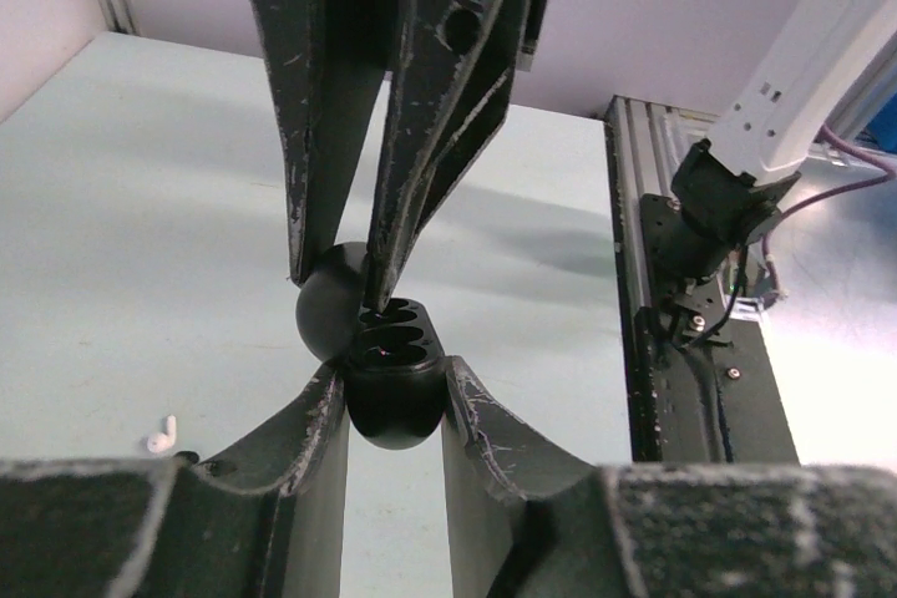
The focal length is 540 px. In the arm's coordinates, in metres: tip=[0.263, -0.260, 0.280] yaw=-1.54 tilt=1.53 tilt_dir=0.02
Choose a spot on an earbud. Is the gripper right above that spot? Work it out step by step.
Earbud: at (160, 441)
Going straight down, the gripper lands at: (401, 368)
Offset right in the picture ≈ -0.165 m
Offset up in the picture ≈ 0.086 m (as if seen from straight overhead; perspective puts the point's pixel below the landing spot)
Picture right, in the arm's axes = (cos(yaw), sin(yaw)) = (cos(-1.54), sin(-1.54)) = (0.031, -1.000)
Picture up, in the arm's axes = (-sin(yaw), cos(yaw)) = (1.000, 0.031)
Move = offset right × picture right + offset up × picture up = -0.165 × (0.031, -1.000) + 0.086 × (1.000, 0.031) = (0.081, 0.168) m
Goal = tip + move = (0.263, -0.260) + (0.081, 0.168) = (0.344, -0.092) m
Length of the move = √(0.081² + 0.168²) = 0.187 m
Lined up (within 0.02 m)? 0.187 ≥ 0.02, so no
